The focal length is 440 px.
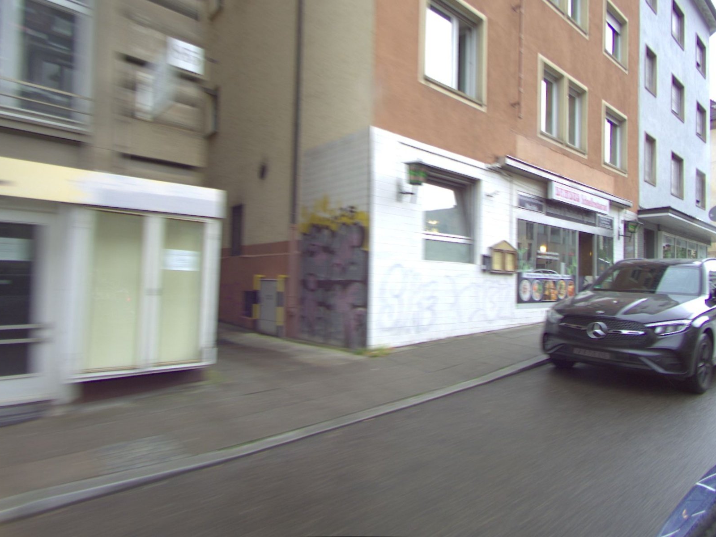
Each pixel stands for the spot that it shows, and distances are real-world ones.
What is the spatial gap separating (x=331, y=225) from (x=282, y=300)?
2006mm

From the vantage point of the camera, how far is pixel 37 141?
426cm

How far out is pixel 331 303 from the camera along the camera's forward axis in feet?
25.7

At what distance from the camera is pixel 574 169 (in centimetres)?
1209

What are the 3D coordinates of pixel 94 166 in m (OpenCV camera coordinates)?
(-2.68, -1.00, 4.48)

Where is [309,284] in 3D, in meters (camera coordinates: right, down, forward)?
(-0.91, 0.29, 8.35)

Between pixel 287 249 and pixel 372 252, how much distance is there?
8.49 ft

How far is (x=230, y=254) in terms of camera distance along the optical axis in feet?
36.3

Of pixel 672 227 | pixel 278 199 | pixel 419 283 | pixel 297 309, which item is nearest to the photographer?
pixel 419 283

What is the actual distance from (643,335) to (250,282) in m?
7.59

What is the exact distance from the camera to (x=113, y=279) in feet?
15.3

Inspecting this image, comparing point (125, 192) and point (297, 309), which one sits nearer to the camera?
point (125, 192)

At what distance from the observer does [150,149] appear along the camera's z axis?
16.0 feet

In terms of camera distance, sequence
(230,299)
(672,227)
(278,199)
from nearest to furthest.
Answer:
(278,199) < (230,299) < (672,227)

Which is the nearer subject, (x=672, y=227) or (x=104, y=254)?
(x=104, y=254)

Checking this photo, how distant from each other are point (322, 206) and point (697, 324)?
5737 mm

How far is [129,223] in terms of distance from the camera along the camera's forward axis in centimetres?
465

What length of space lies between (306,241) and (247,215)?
260cm

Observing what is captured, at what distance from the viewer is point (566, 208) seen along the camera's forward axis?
1164cm

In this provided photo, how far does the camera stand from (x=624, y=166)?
14.5 m

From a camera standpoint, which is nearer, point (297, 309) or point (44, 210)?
point (44, 210)

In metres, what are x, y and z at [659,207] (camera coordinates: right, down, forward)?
(10.05, -1.94, 14.89)

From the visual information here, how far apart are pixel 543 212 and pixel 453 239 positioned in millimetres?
3327
